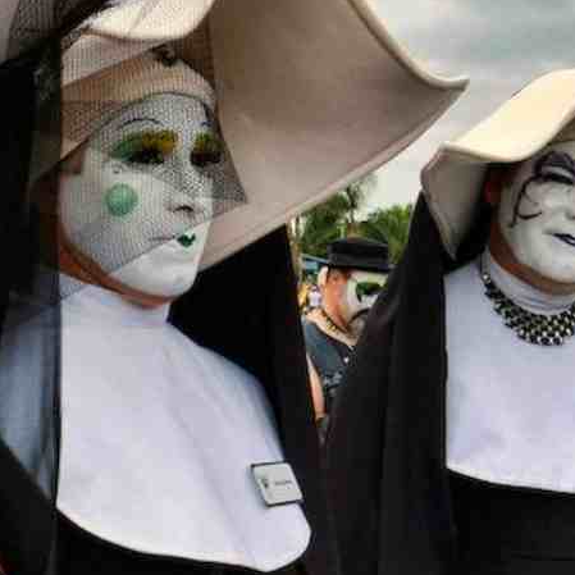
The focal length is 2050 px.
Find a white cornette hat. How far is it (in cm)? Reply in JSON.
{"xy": [278, 73], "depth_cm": 189.3}
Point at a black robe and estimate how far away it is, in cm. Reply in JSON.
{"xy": [421, 497], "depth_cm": 199.8}
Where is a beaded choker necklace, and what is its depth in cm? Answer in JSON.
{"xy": [534, 320], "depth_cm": 211.9}
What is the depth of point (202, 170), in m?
1.693
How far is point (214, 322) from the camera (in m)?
1.901
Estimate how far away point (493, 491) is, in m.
2.041
